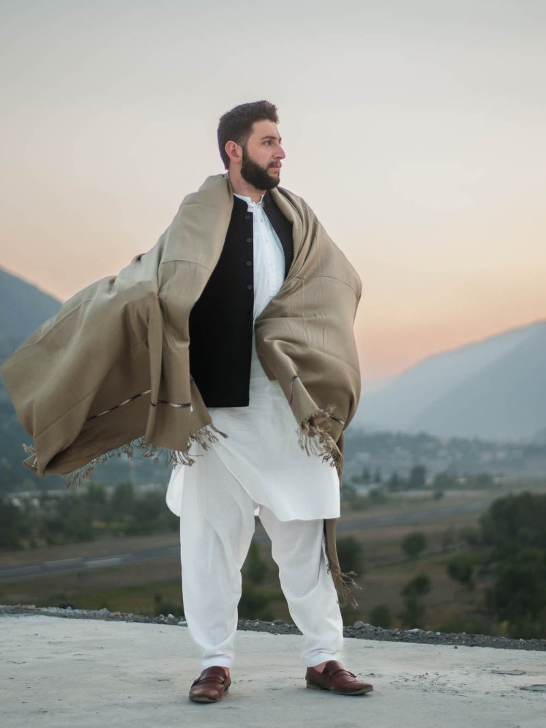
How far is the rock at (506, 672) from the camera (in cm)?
395.5
